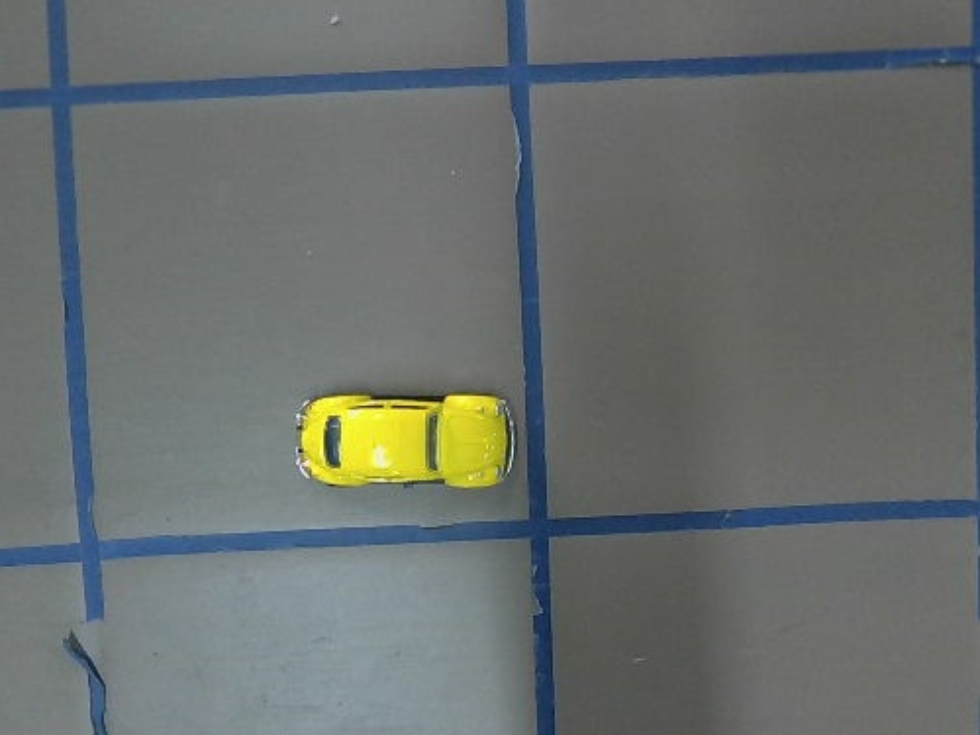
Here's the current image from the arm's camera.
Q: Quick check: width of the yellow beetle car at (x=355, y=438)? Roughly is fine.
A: I'd put it at 4 cm.
